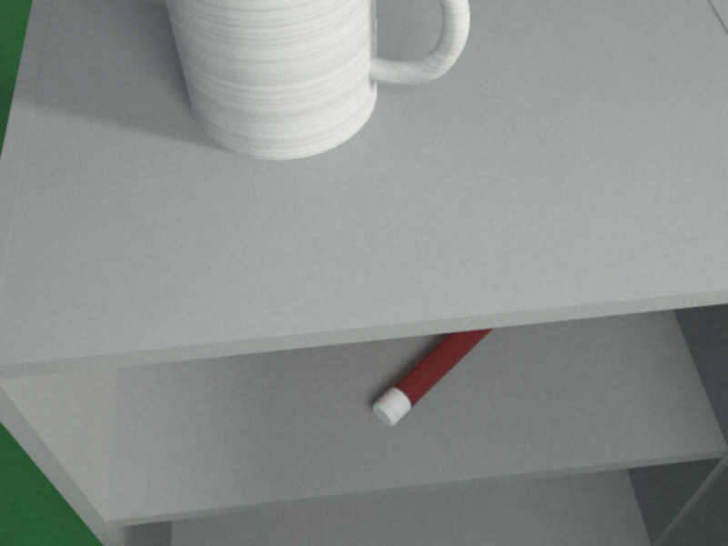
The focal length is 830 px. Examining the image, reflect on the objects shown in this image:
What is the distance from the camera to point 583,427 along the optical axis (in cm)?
42.4

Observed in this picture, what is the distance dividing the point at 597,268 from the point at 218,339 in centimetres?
13.6

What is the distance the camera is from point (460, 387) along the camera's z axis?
1.440 feet

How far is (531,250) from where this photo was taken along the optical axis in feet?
1.00

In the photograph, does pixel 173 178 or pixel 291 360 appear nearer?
pixel 173 178

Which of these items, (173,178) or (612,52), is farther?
(612,52)

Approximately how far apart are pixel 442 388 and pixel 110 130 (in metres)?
0.21

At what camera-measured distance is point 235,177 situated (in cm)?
32.9

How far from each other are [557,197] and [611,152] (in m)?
0.03

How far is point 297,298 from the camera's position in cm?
29.4

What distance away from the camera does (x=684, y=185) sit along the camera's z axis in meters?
0.32

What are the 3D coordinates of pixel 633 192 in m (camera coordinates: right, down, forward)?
(0.104, -0.031, 0.320)

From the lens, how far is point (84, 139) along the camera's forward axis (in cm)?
34.3

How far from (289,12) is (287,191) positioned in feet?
0.23

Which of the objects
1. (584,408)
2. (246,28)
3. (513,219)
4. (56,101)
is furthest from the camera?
(584,408)

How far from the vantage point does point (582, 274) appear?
0.30 metres

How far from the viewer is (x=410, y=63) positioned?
12.79 inches

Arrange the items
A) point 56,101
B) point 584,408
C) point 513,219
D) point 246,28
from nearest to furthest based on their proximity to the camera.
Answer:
1. point 246,28
2. point 513,219
3. point 56,101
4. point 584,408

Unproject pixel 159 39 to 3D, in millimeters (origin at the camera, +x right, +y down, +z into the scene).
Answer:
(-93, -107, 380)

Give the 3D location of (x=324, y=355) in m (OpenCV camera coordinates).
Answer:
(-0.021, 0.045, 0.452)

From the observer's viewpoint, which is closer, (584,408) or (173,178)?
(173,178)

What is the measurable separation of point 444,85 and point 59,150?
16.3 cm

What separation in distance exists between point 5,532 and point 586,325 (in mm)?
533
